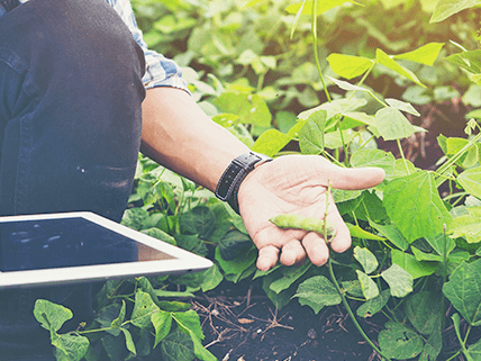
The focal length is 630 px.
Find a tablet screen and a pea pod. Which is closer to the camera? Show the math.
Tablet screen: pixel (57, 244), depth ~ 55.9 cm
Pea pod: pixel (302, 224), depth ~ 63.3 cm
Compare the depths: 55.9 < 63.3
Closer to the camera: tablet screen
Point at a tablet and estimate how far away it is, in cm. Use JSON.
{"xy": [60, 251], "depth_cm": 54.4}
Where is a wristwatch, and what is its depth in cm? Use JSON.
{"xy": [237, 177], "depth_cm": 69.8}
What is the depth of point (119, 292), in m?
0.760
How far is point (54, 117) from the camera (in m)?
0.618
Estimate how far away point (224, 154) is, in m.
0.720
